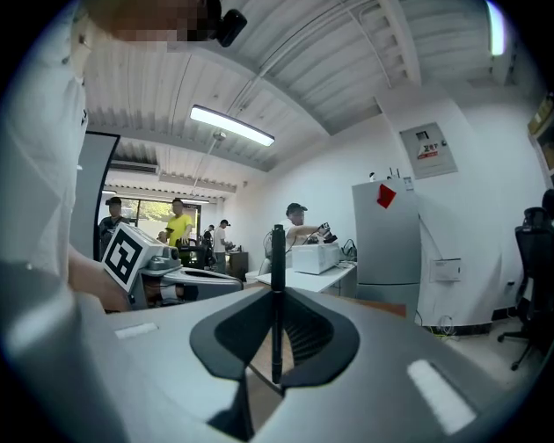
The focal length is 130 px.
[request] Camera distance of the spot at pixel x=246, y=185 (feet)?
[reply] The camera is 12.6 feet from the spot at pixel x=246, y=185.
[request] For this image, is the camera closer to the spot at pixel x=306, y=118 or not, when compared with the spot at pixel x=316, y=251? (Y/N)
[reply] N
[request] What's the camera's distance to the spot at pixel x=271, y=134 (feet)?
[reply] 6.9 feet.
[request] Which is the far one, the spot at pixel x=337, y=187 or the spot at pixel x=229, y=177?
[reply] That would be the spot at pixel x=229, y=177.
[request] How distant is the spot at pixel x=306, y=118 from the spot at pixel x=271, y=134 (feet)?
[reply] Around 2.4 feet.
